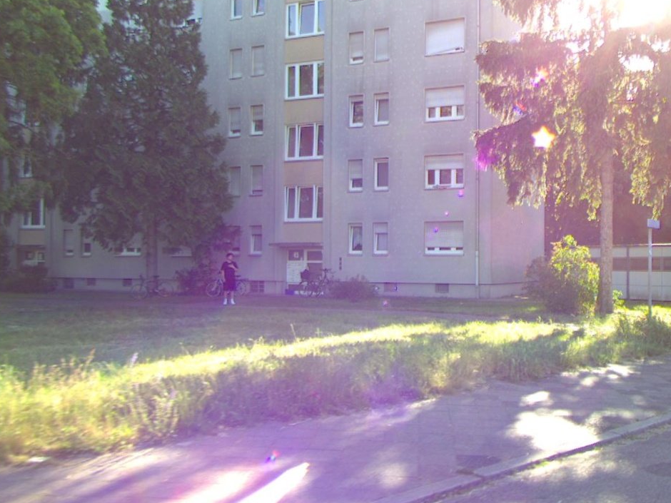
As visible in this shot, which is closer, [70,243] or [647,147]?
[647,147]

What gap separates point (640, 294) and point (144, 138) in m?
21.2

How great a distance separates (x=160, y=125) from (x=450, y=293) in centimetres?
1304

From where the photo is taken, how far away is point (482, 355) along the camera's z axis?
9582mm

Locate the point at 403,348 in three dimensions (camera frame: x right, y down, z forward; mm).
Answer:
(1019, 1385, 10421)

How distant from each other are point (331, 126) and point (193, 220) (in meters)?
7.17

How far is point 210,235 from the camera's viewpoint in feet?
96.9

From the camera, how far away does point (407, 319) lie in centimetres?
1823

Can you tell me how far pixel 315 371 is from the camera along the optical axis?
771cm

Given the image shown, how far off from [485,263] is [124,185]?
14786mm

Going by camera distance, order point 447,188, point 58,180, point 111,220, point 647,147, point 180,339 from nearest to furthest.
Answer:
point 180,339 → point 647,147 → point 58,180 → point 111,220 → point 447,188

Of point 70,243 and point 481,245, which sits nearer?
point 481,245

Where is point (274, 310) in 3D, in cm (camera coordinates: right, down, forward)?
(-176, 165, 2104)

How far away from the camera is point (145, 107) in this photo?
1169 inches

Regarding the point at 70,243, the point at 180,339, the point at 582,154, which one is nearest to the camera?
the point at 180,339

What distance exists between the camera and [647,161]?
17686 millimetres

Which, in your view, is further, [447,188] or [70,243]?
[70,243]

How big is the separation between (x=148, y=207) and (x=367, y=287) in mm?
9923

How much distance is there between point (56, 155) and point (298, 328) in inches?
542

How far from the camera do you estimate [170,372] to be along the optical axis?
8256mm

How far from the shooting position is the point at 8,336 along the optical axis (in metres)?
14.5

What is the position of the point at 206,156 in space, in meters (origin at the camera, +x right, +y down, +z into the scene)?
(-5.12, -3.68, 29.22)

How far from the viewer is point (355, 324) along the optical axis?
55.3 ft
